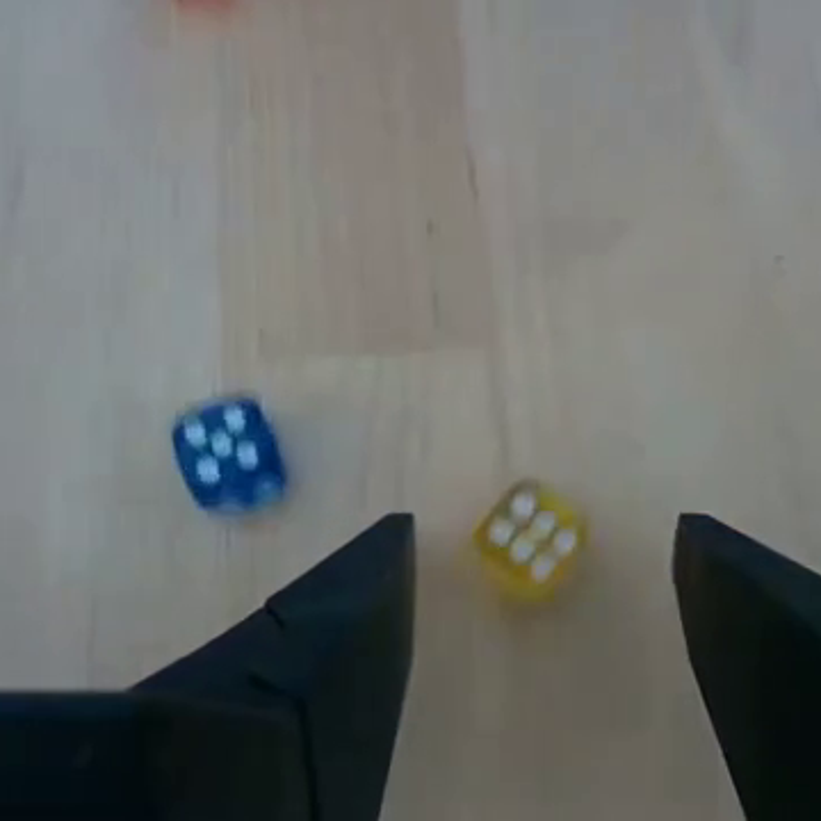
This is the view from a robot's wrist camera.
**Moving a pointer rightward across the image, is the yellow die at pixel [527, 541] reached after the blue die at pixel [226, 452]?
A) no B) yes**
B

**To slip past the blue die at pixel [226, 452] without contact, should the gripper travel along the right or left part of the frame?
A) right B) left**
A

